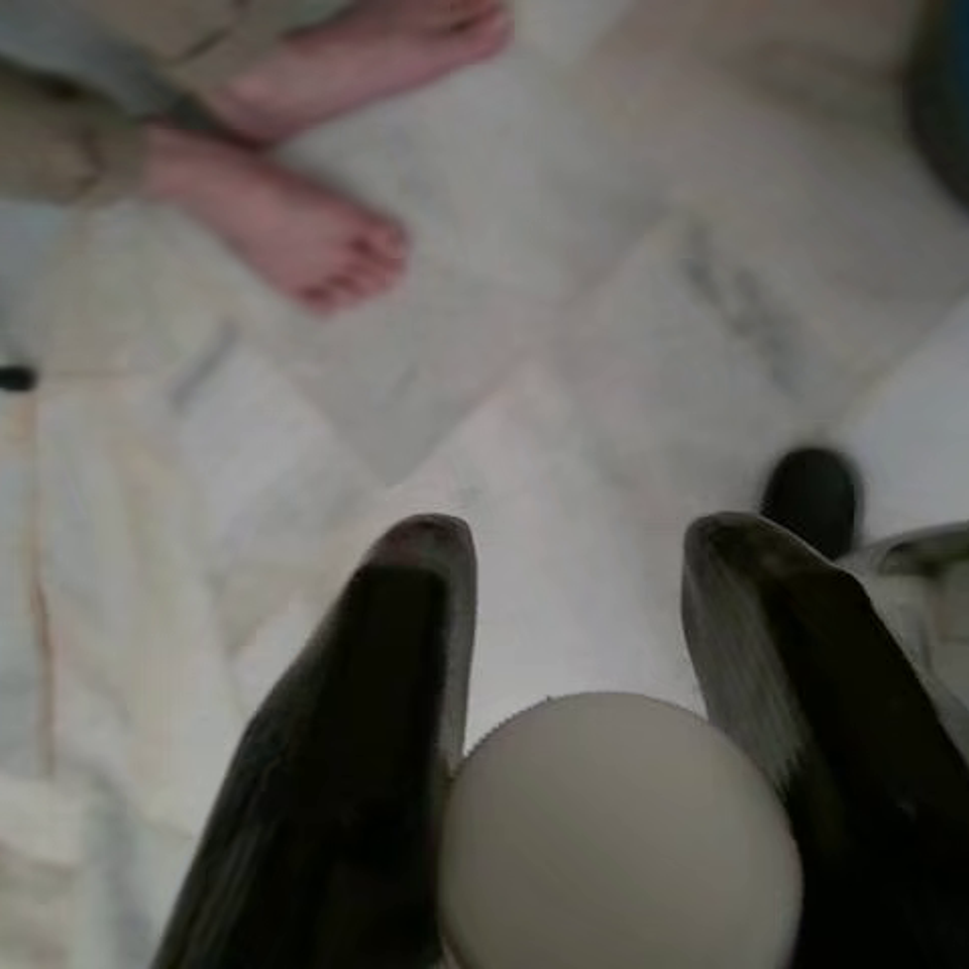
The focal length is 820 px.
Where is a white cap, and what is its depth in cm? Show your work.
Pixel: (616, 838)
Edges: (445, 831), (788, 831)
Span in the image = 788 − 445 = 343 px
Real span ≈ 2.7 cm
Distance from the camera = focal length × real span / span in the image = 820 × 2.7 / 343 = 6.5 cm
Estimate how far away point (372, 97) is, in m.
0.63
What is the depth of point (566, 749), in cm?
6.5
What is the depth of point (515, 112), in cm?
63.4
